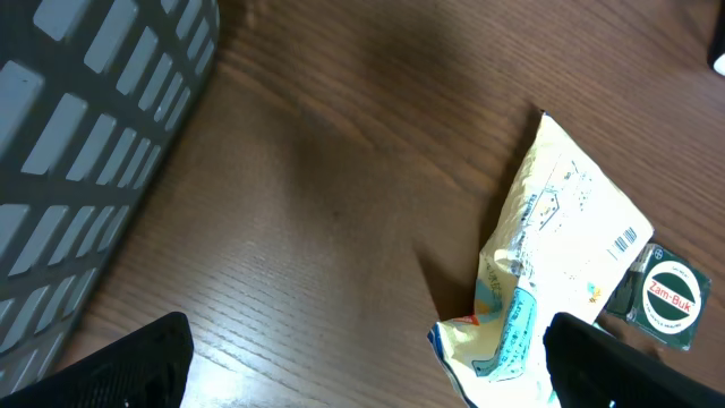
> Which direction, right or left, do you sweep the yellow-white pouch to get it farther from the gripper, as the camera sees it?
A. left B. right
B.
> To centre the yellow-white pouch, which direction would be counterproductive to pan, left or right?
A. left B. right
A.
